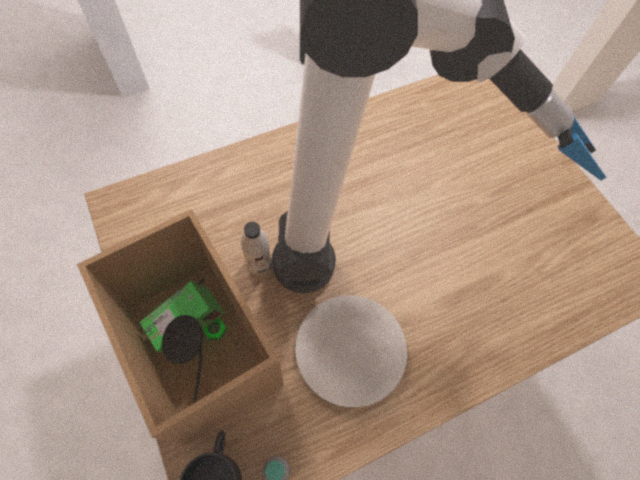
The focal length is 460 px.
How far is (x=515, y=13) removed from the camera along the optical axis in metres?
2.389

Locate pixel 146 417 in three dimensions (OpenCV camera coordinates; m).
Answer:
(-0.240, 0.246, 0.636)

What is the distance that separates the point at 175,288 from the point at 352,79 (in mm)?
641

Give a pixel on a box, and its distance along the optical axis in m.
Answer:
(179, 305), 0.838 m

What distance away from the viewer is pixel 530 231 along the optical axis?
1.047 metres

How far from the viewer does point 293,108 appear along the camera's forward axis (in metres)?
2.042

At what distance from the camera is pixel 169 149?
191.6 centimetres

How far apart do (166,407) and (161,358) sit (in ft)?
0.452

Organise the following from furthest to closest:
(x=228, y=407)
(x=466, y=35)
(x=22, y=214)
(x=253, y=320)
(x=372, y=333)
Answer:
(x=22, y=214)
(x=372, y=333)
(x=228, y=407)
(x=253, y=320)
(x=466, y=35)

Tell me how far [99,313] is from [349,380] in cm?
46.0

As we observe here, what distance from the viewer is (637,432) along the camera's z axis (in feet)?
4.901

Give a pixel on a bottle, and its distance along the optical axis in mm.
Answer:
(255, 249), 864 mm

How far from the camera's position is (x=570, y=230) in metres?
1.052

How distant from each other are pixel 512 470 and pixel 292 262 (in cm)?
110.8

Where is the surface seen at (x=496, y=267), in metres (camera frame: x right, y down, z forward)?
(0.386, 0.060, 1.003)

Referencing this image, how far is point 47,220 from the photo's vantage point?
1.746 m

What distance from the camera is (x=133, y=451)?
1409mm

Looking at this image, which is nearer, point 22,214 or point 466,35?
point 466,35

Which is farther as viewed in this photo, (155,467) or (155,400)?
(155,467)
